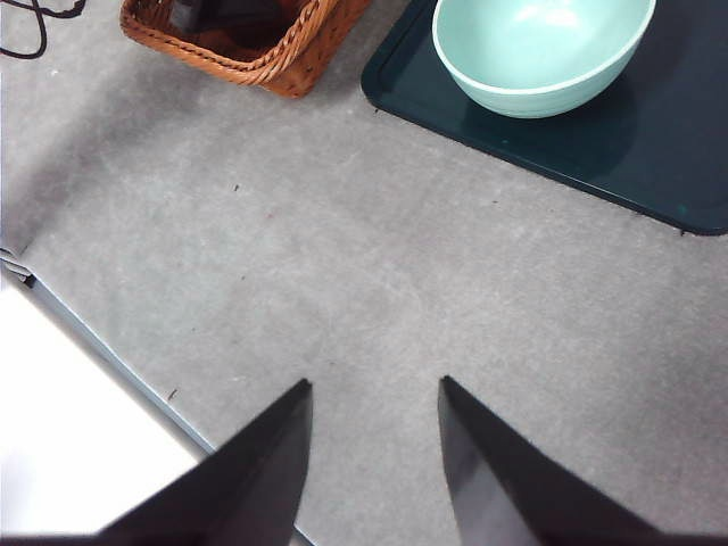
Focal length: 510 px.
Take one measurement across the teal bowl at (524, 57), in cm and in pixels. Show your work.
Physical size ~ 9.9 cm
Opposite edges: (440, 59), (629, 59)
Size in the image = 629 - 440 = 189 px
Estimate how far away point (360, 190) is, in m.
0.357
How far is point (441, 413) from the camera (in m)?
0.117
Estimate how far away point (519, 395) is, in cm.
27.8
